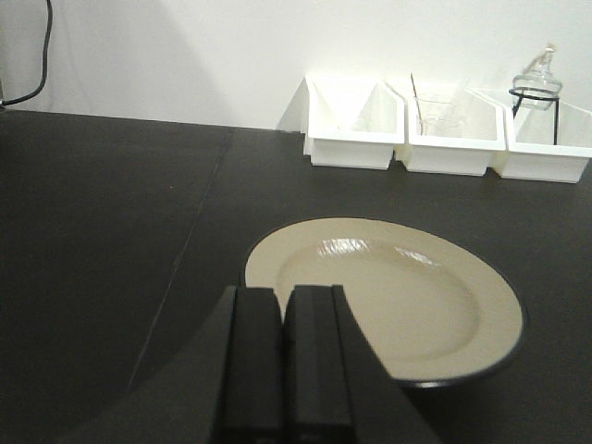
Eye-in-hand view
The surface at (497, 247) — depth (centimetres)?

54.7 cm

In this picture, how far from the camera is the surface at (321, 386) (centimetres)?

8.0 cm

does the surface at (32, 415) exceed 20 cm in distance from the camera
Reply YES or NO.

YES

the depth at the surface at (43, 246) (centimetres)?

48.2 cm

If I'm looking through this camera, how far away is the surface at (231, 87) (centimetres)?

92.5 cm

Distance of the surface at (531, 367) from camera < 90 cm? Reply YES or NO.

YES

